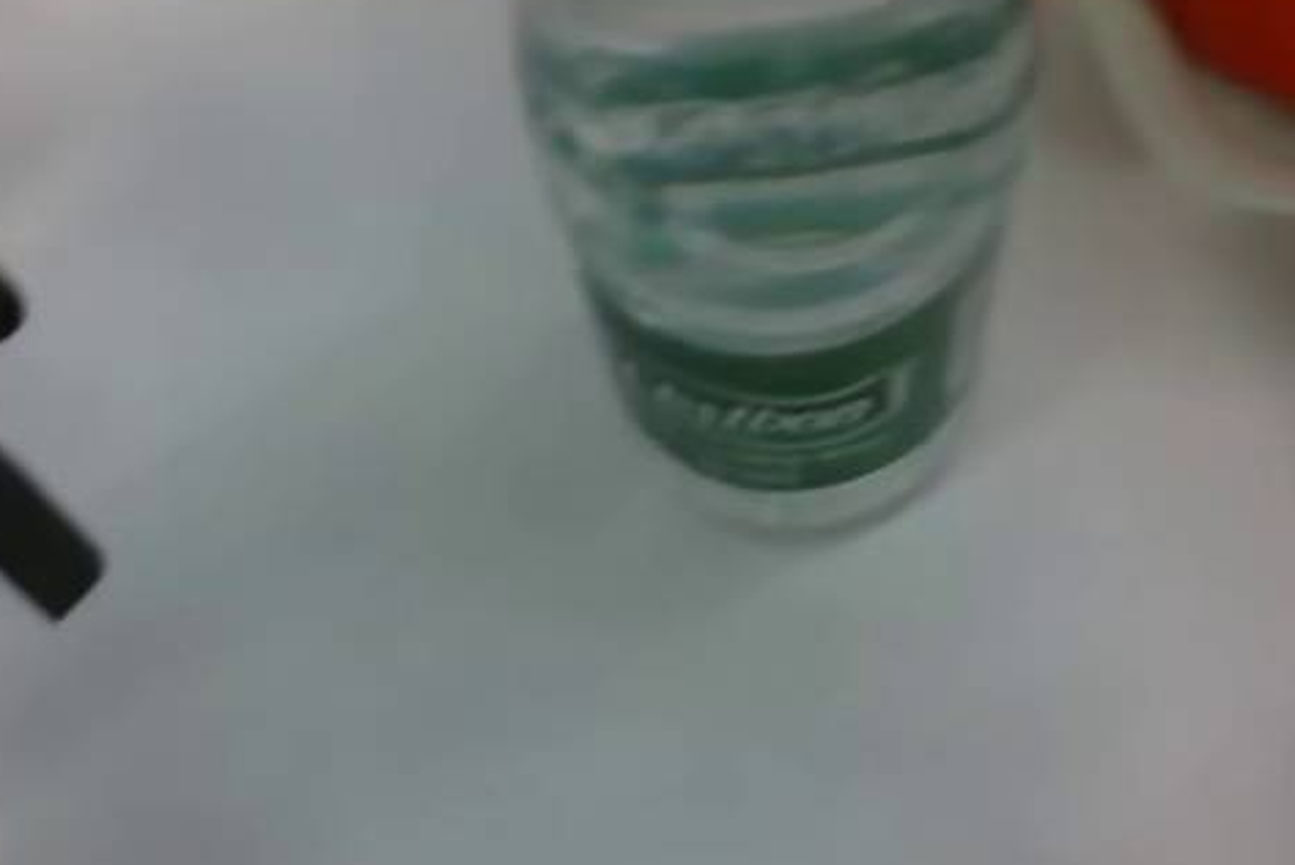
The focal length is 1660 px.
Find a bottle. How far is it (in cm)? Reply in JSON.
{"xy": [777, 108], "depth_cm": 16.7}
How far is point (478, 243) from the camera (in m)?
0.31
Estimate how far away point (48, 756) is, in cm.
29.2
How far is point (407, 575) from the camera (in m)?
0.29
